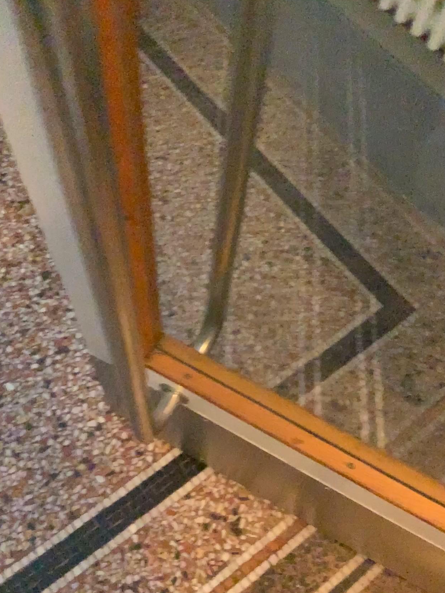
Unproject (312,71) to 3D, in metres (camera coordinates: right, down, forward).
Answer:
(0.24, -0.60, 1.54)

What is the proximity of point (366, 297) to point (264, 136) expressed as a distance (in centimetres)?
55

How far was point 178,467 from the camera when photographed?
3.72 feet

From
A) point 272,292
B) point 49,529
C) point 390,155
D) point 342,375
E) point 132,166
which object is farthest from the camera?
point 390,155

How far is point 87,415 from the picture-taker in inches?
46.1

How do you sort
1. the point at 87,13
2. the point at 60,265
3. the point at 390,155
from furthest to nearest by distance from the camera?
the point at 390,155 > the point at 60,265 > the point at 87,13

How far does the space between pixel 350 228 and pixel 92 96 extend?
126 cm

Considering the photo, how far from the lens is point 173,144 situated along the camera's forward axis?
1536 mm

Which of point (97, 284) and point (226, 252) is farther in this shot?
point (226, 252)

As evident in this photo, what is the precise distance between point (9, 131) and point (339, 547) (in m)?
0.95

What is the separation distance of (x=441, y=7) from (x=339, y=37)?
0.37m

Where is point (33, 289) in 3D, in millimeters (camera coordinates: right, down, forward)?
(-429, -15, 1308)

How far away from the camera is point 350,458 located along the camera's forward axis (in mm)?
728

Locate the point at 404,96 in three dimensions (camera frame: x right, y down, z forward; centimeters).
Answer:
(42, -46, 133)

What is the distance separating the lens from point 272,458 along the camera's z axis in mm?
864

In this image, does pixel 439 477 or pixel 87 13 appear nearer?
pixel 87 13

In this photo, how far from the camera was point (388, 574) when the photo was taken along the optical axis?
41.8 inches

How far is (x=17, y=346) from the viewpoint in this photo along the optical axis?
124 cm

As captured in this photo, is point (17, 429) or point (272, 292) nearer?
point (17, 429)

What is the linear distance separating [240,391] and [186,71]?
120 cm

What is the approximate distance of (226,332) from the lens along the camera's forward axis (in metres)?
1.28

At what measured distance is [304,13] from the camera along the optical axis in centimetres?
146

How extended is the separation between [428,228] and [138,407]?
1.08 metres
